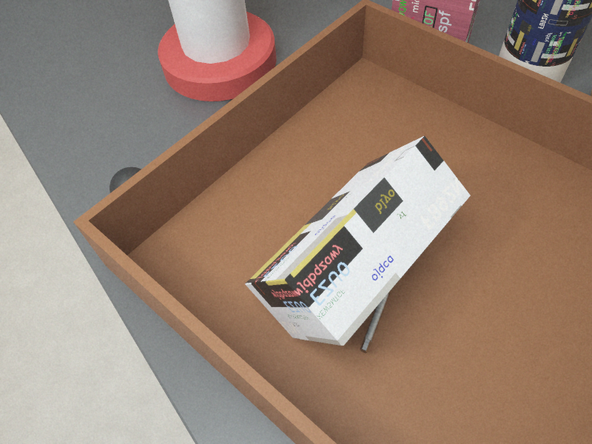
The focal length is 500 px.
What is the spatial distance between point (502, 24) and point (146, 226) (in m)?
0.520

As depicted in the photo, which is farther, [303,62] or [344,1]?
[344,1]

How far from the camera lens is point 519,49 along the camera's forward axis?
1.802 ft

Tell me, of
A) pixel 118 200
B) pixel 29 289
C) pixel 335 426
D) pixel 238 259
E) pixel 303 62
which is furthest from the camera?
pixel 29 289

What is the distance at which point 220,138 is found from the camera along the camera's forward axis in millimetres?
496

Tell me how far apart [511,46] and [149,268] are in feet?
1.486

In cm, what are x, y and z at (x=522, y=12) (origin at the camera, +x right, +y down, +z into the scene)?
(23.6, -21.8, 52.5)

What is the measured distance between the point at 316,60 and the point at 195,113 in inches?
6.06

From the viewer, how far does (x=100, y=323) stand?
1346 millimetres

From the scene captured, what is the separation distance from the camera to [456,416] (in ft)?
1.268

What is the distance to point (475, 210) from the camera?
1.614 ft

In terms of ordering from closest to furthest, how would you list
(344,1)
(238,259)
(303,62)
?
(238,259) → (303,62) → (344,1)

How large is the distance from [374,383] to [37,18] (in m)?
0.679

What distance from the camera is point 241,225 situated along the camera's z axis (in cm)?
49.6

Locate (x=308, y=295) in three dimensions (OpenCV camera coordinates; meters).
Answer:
(0.008, 0.050, 0.340)

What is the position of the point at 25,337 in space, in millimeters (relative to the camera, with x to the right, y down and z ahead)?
(-716, 307, 1333)

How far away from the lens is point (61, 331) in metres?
1.338

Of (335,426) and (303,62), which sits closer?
(335,426)

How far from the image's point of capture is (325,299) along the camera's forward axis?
0.344 m

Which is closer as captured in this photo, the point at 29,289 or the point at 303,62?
the point at 303,62

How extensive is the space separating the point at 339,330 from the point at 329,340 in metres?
0.016

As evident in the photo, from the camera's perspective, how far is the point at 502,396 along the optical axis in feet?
1.289
